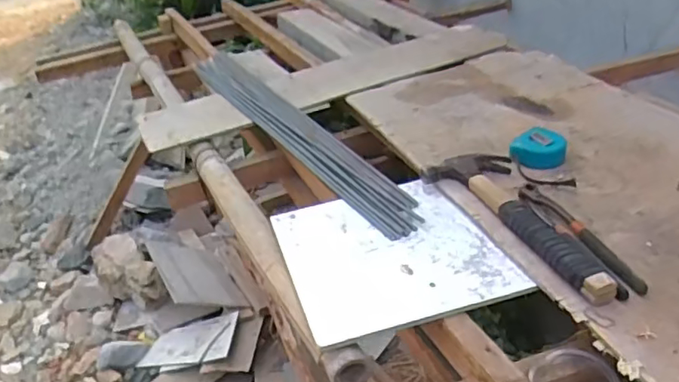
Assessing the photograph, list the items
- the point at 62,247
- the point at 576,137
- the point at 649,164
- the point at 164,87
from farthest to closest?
1. the point at 62,247
2. the point at 164,87
3. the point at 576,137
4. the point at 649,164

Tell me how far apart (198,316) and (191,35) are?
984mm

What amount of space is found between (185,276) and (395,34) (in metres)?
1.040

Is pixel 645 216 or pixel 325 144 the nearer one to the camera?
pixel 645 216

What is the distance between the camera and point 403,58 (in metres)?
1.335

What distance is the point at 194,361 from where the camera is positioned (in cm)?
177.0

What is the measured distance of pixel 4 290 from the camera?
229.3 cm

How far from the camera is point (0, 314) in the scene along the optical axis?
86.10 inches

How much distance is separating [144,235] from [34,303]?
1.643 feet

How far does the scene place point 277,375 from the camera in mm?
1733

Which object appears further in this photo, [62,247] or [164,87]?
[62,247]

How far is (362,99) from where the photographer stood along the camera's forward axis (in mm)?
1169

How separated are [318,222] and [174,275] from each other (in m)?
1.236

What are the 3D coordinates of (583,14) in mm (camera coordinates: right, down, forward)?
(736, -532, 1704)

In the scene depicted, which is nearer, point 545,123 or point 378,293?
point 378,293

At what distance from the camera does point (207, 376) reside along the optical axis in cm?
177.1

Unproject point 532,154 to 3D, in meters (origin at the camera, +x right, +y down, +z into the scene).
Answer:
(0.294, -0.056, 0.861)

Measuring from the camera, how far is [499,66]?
122.1 cm

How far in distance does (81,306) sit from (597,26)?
2027 mm

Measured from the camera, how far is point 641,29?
1.544 m

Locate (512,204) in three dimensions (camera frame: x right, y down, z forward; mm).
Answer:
(236, 18, 769)

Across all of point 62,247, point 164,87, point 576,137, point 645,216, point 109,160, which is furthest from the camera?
point 109,160

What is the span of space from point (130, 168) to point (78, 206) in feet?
1.589
